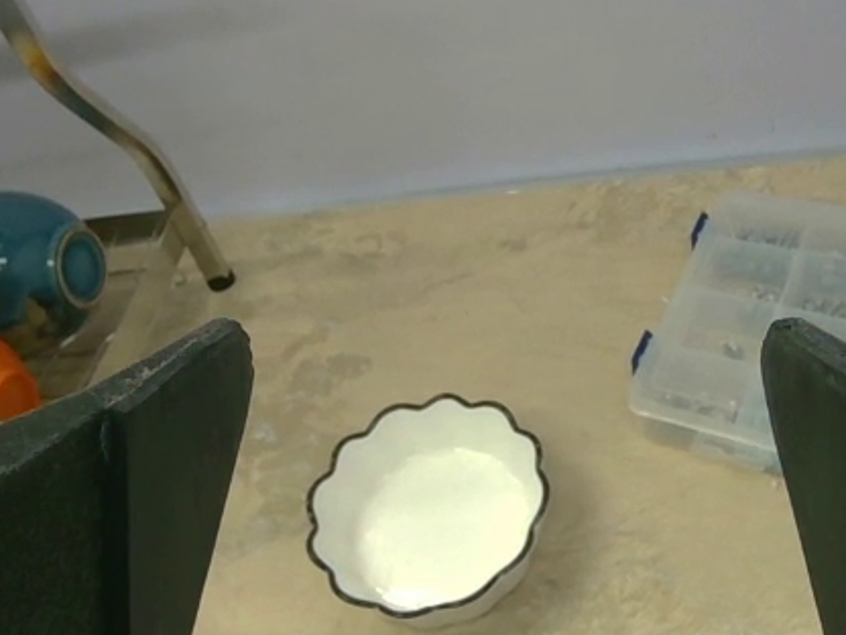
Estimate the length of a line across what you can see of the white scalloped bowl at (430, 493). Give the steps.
Physical size ~ 12.9 cm
Edge pixels: (326, 473), (534, 539)
Size in pixels = sqrt((534 - 326)**2 + (539 - 473)**2) = 218 px
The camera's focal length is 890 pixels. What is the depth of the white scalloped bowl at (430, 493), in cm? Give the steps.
Distance from the camera = focal length * physical size / size in pixels = 890 * 12.9 / 218 = 52.7 cm
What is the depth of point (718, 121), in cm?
74.6
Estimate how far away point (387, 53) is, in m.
0.724
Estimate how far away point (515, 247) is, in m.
0.708
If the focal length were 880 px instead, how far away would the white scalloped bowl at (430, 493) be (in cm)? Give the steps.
Distance from the camera = focal length * physical size / size in pixels = 880 * 12.9 / 218 = 52.1 cm
